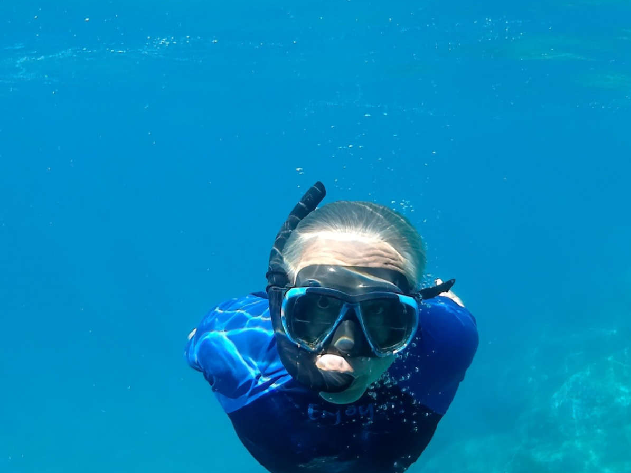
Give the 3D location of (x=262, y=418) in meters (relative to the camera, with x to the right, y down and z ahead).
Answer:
(-0.21, 0.72, 2.49)

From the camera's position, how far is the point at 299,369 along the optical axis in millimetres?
2050

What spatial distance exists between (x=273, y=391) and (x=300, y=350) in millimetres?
469

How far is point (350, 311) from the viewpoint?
80.6 inches

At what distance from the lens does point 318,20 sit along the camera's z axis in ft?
70.3

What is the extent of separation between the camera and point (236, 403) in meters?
2.60

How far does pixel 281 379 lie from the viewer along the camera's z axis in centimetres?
248

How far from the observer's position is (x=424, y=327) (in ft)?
9.02

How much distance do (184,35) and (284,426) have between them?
72.2 feet

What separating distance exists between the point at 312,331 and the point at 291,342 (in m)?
0.08

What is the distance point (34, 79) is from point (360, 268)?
2884 cm

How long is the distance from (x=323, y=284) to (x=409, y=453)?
1.04m

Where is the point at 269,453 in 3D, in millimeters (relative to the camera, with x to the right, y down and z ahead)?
(-189, 883, 2580)

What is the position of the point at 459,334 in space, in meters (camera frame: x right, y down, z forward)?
(0.62, 0.43, 2.83)

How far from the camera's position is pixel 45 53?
75.9ft

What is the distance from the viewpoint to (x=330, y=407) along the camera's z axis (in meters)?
2.38

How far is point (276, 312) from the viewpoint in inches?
84.8

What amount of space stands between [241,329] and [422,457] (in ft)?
50.2
